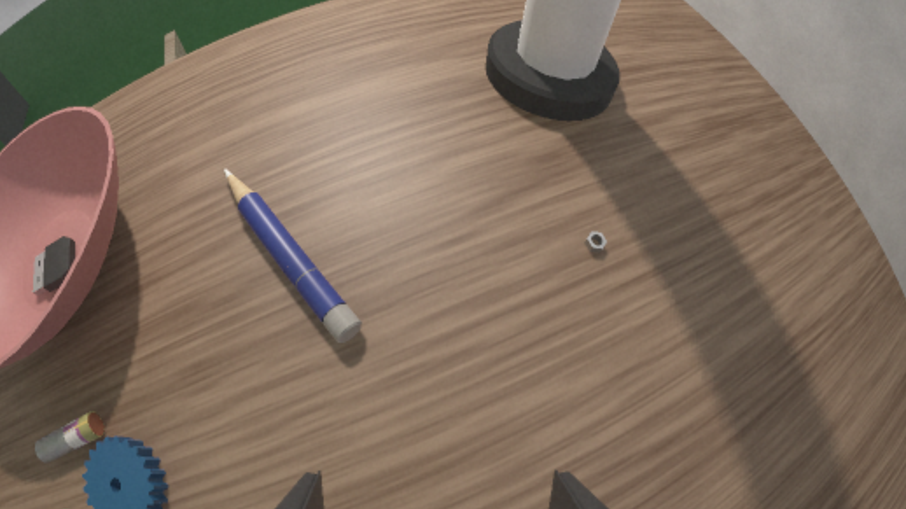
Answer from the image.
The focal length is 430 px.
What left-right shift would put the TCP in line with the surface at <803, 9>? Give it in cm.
right 31.1

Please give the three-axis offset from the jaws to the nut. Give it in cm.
right 9.0, up 7.6, forward 11.1

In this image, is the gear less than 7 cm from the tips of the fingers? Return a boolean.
false

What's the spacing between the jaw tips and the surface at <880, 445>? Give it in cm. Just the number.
32.0

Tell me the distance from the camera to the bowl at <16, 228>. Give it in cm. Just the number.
21.2

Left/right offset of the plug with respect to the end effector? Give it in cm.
left 23.6

